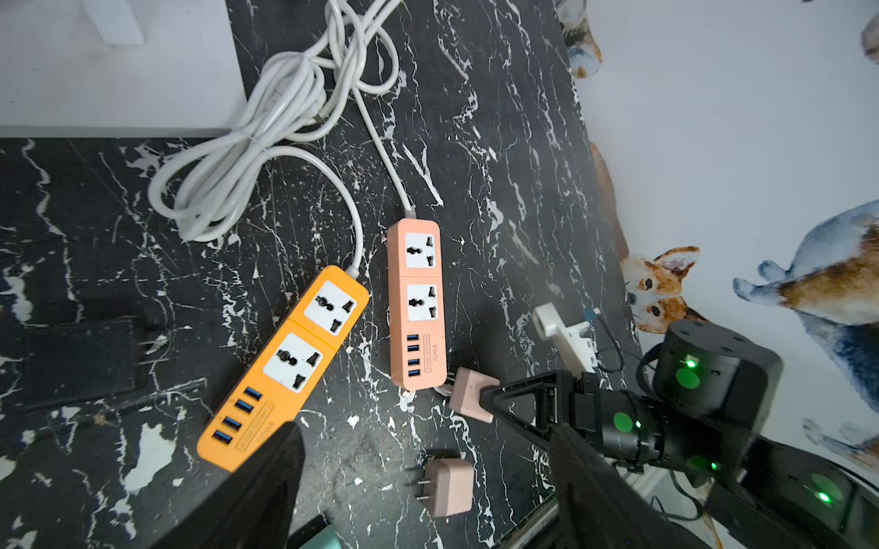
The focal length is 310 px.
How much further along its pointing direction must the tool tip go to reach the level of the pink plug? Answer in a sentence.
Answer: The forward distance from the fingertips along the approach axis to the pink plug is 16.3 cm.
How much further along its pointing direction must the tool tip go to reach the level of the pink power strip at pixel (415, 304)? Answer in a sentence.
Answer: The forward distance from the fingertips along the approach axis to the pink power strip at pixel (415, 304) is 19.3 cm.
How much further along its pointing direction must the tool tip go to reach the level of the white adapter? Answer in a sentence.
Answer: The forward distance from the fingertips along the approach axis to the white adapter is 11.4 cm.
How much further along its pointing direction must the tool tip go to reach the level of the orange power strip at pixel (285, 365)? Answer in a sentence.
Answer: The forward distance from the fingertips along the approach axis to the orange power strip at pixel (285, 365) is 12.0 cm.
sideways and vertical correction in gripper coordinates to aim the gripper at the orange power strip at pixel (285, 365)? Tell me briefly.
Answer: Shift 11.3 cm to the left and 8.3 cm down.
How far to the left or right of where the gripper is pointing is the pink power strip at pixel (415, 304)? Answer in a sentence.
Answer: To line the gripper up with the pink power strip at pixel (415, 304), it needs to move 1.4 cm to the left.
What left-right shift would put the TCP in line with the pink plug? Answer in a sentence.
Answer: To line the gripper up with the pink plug, it needs to move 4.2 cm to the right.
